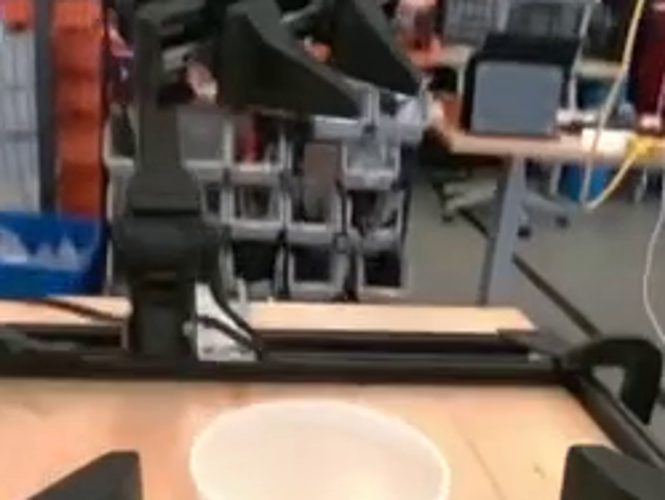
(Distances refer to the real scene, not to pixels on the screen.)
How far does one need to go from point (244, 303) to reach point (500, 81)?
165.1cm

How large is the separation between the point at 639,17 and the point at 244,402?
4086mm

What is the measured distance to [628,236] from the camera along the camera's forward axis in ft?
13.778

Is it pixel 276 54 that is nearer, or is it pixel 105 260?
pixel 276 54

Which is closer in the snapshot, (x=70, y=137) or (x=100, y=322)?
(x=100, y=322)

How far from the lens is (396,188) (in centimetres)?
236.5

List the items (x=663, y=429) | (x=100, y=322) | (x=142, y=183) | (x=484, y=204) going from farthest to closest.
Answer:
(x=484, y=204), (x=663, y=429), (x=100, y=322), (x=142, y=183)

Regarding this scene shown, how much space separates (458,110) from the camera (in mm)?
2401

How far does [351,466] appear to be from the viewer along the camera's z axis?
552 mm

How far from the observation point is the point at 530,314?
10.403ft

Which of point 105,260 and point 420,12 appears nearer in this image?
point 420,12

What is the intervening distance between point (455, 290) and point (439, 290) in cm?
6.1

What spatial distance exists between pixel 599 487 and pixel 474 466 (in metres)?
0.557

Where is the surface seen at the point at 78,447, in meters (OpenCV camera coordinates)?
(-0.185, 0.144, 0.607)

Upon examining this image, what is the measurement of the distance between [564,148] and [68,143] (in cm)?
147.7

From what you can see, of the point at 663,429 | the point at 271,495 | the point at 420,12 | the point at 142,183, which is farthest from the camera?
the point at 663,429

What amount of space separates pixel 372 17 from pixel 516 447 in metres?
0.349

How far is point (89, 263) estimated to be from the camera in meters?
2.469

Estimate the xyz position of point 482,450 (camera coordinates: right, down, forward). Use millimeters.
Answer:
(113, 154, 659)

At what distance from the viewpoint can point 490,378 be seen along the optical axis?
766 mm

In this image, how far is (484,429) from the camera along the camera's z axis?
69.2 cm

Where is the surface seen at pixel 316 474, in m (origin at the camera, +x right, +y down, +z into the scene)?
(-0.011, 0.147, 0.556)

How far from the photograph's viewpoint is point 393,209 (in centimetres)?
239.2
